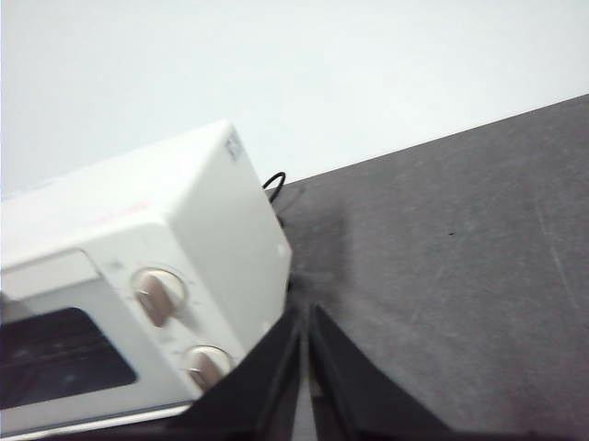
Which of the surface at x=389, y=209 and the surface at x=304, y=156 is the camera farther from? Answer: That would be the surface at x=304, y=156.
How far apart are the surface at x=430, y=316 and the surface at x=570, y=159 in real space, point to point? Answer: approx 30.1 centimetres
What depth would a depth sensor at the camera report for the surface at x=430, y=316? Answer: The depth is 38.1 centimetres.
